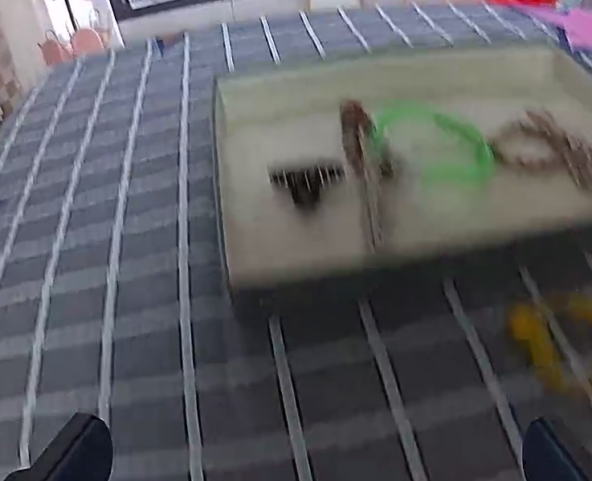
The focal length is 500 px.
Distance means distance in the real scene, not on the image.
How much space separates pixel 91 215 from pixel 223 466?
0.196 m

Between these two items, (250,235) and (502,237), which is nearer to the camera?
(502,237)

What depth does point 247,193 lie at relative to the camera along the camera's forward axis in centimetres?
29.9

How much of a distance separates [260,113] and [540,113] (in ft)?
0.699

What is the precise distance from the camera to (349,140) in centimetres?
28.9

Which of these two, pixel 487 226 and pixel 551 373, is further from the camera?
pixel 487 226

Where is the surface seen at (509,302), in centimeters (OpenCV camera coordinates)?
(10.3, 2.9, 22.3)

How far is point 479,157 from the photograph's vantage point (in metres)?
0.287

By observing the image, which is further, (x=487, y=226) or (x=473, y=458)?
(x=487, y=226)

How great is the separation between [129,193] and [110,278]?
75mm

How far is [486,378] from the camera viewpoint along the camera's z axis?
0.197 metres

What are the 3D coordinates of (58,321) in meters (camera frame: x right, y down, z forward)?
(-0.131, 0.042, 0.247)

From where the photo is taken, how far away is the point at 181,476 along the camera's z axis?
0.594 ft

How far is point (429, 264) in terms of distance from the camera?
0.705 ft

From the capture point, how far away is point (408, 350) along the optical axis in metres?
0.212

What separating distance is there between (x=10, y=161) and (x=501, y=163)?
389 millimetres

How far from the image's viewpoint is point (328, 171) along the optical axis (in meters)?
0.283

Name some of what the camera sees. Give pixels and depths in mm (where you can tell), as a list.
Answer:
- brown beaded bracelet [533, 141]
- yellow bracelet [573, 342]
- green ring bracelet [433, 149]
- shallow pale tray [526, 95]: 357 mm
